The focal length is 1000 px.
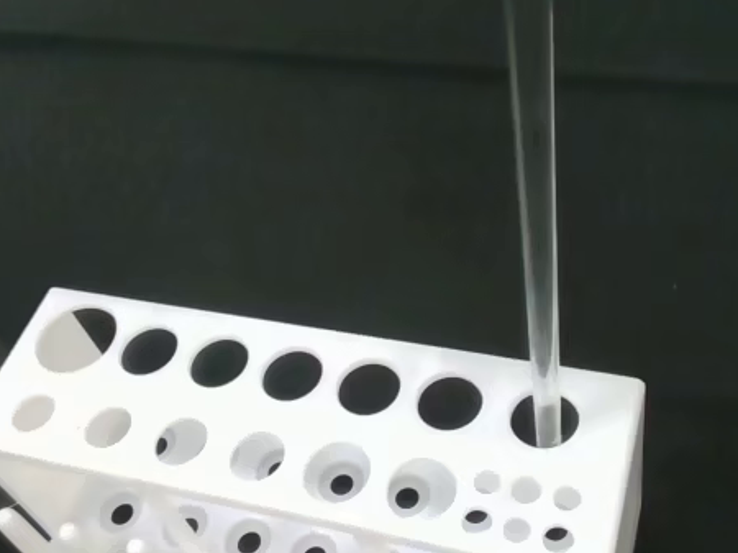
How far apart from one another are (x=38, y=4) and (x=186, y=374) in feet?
1.420

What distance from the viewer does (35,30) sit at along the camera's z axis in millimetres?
680

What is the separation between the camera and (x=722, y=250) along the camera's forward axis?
0.466 m

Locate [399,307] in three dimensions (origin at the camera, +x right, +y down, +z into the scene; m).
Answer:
(0.015, 0.015, 0.478)

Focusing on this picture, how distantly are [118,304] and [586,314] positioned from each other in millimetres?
207

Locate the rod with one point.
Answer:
[535, 189]

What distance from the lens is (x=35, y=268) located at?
1.763 feet

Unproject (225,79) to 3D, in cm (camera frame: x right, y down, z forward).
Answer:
(-8.6, -11.9, 61.2)

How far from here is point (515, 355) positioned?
45.0 cm

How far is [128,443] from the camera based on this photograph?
0.349m

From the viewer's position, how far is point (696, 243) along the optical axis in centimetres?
47.0

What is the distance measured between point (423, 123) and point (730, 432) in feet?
0.793

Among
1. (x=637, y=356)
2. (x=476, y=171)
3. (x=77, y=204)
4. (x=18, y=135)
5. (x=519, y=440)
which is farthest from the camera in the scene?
(x=18, y=135)

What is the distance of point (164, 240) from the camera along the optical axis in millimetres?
534

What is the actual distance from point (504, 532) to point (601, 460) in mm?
38

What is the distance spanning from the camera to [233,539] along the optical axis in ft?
1.358

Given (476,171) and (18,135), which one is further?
(18,135)

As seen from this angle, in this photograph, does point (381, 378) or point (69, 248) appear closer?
point (381, 378)
